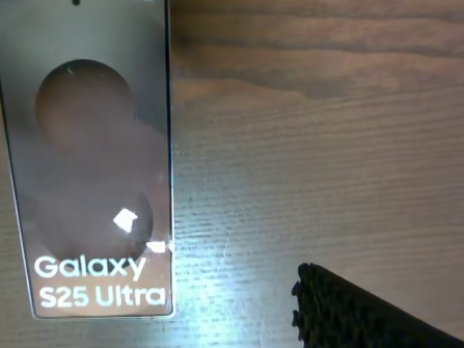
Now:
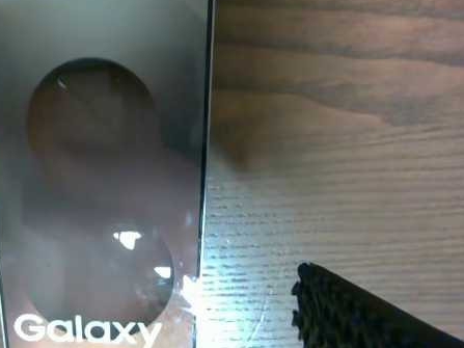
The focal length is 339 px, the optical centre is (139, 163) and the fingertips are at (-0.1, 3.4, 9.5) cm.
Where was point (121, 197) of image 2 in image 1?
[109, 164]
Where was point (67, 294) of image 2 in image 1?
[73, 239]
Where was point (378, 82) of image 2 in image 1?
[300, 67]
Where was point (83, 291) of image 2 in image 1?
[85, 236]
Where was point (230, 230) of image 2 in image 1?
[195, 185]
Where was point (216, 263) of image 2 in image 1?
[186, 212]
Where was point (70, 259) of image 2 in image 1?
[73, 212]
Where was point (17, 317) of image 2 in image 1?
[36, 259]
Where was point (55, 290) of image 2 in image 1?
[63, 236]
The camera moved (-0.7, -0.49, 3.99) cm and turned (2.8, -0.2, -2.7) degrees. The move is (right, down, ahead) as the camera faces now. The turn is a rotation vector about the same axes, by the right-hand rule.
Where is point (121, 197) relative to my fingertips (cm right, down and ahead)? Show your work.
In image 1: (109, 164)
Lens distortion: small
With the camera's turn undone = (109, 164) rotated by (-2.8, 0.2, 2.7) degrees = (110, 179)
Shift in y = 179 - 197 = -18 px
Pixels from centre = 179 - 163 = 16 px
Depth = (focal length · move down - pixels from centre · move ahead) / shift = (339 · (-0.49) - 16 · 3.99) / (-18) = (-166.11 - 63.84) / (-18) = -229.95 / (-18) = 12.8 cm
Right of the camera = (x - centre x) · depth / focal length = (121 - 139) · 12.8 / 339 = -0.7 cm
Down from the camera = (y - centre y) · depth / focal length = (197 - 163) · 12.8 / 339 = 1.3 cm
From the fingertips = (right, down, depth) - fingertips = (-0.7, 1.3, 12.8) - (-0.1, 3.4, 9.5) = (-0.6, -2.1, 3.3) cm
Is that point where the fingertips would close? no
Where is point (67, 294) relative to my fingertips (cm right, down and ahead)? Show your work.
In image 1: (73, 239)
Lens distortion: small
With the camera's turn undone = (73, 239) rotated by (-2.8, 0.2, 2.7) degrees = (70, 253)
Shift in y = 253 - 294 = -41 px
Pixels from centre = 253 - 163 = 90 px
Depth = (focal length · move down - pixels from centre · move ahead) / shift = (339 · (-0.49) - 90 · 3.99) / (-41) = (-166.11 - 359.1) / (-41) = -525.21 / (-41) = 12.8 cm
Right of the camera = (x - centre x) · depth / focal length = (67 - 139) · 12.8 / 339 = -2.7 cm
Down from the camera = (y - centre y) · depth / focal length = (294 - 163) · 12.8 / 339 = 4.9 cm
From the fingertips = (right, down, depth) - fingertips = (-2.7, 4.9, 12.8) - (-0.1, 3.4, 9.5) = (-2.6, 1.5, 3.3) cm
Is that point where the fingertips would close? no
